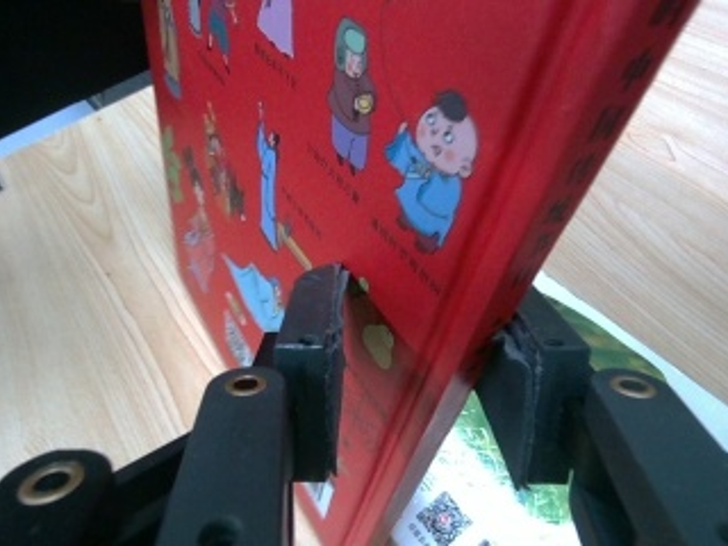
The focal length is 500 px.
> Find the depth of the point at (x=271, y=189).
I'd estimate 12.2 cm.
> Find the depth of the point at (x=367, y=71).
I'd estimate 7.1 cm.
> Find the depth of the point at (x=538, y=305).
I'd estimate 8.1 cm.
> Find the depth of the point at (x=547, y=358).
I'd estimate 6.9 cm.
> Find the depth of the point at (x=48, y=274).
I'd estimate 28.5 cm.
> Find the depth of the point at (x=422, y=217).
I'd estimate 7.0 cm.
